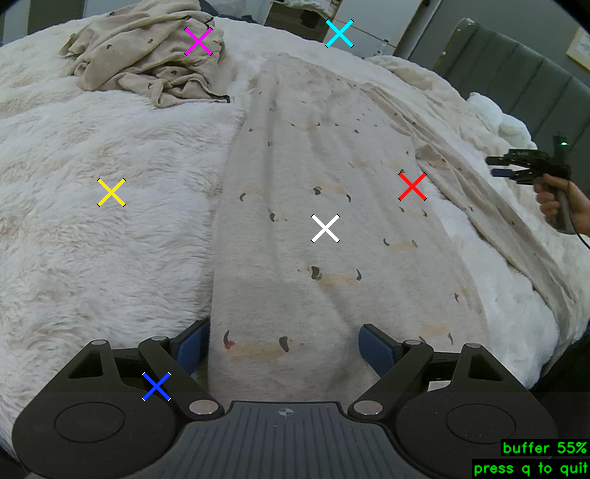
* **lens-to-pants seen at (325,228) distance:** 0.18 meters
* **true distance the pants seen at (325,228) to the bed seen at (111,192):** 0.14 meters
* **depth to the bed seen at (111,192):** 0.15 meters
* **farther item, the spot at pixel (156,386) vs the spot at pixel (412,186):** the spot at pixel (412,186)
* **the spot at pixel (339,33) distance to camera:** 1.51 meters
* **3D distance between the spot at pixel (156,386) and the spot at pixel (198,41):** 0.36 meters
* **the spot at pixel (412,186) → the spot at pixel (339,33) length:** 2.06 meters
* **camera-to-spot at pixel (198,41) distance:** 0.24 meters
